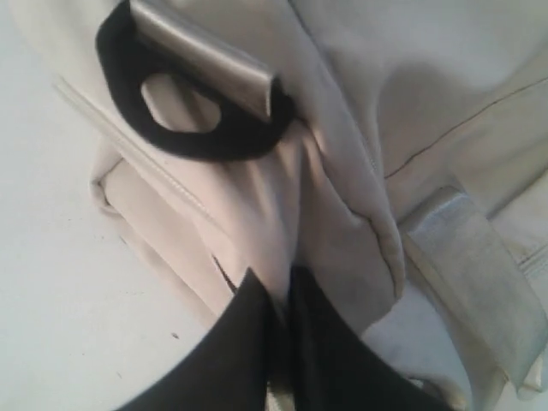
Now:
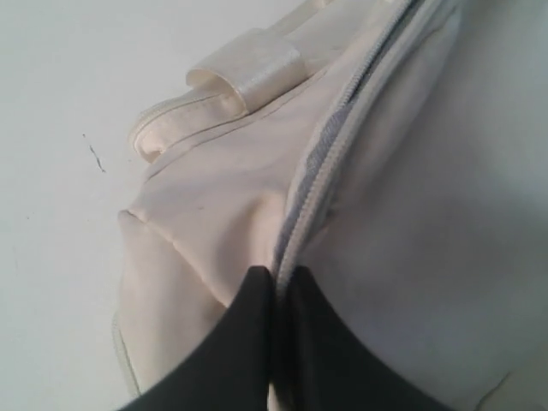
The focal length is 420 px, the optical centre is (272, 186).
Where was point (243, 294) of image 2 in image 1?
on the gripper
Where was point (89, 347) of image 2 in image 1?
out of view
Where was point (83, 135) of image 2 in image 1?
out of view
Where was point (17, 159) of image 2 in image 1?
out of view
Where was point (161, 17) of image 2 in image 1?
out of view
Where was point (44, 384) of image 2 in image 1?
out of view
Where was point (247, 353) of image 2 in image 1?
on the gripper
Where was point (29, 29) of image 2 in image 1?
out of view
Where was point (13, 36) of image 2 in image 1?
out of view
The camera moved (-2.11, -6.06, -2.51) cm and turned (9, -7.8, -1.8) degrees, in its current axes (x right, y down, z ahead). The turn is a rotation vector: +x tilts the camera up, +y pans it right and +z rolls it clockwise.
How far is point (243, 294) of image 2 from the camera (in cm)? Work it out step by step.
Match in image 1: it moves with the camera, so can't triangulate
Depth by eye ≈ 9.8 cm
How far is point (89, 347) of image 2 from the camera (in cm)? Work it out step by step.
Match in image 1: out of view, so can't triangulate
Depth by eye ≈ 31.0 cm
